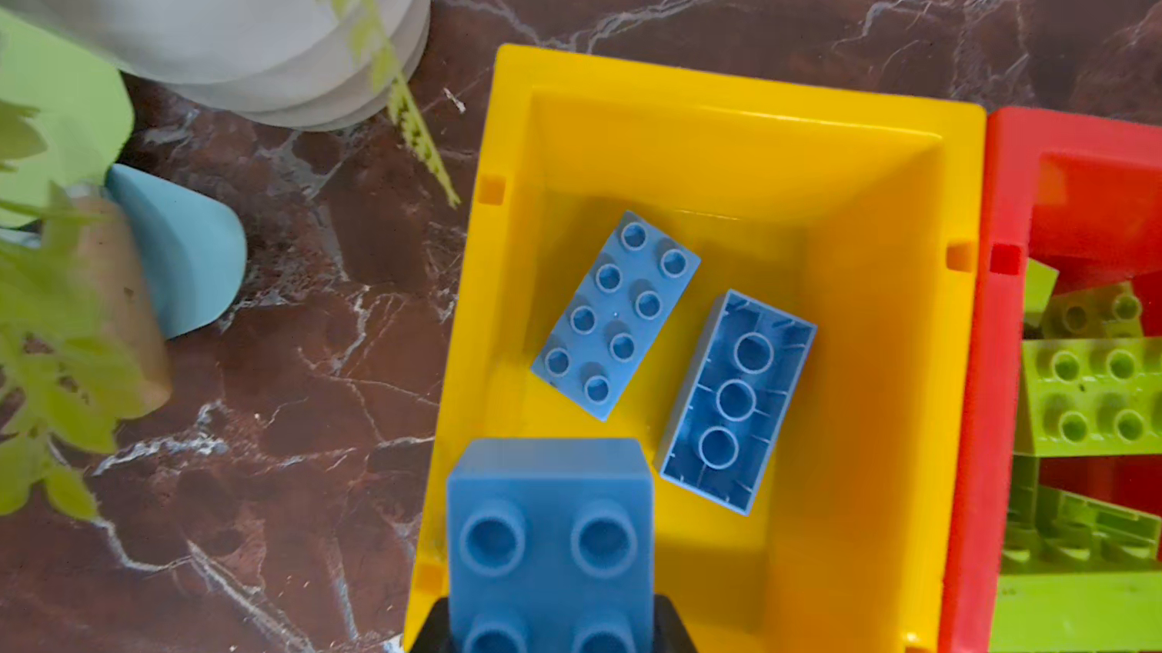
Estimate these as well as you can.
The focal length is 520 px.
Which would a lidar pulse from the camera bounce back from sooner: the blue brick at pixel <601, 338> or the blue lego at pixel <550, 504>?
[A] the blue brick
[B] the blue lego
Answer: [B] the blue lego
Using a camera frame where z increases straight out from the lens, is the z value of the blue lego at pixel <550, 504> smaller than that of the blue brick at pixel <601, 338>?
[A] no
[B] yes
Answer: [B] yes
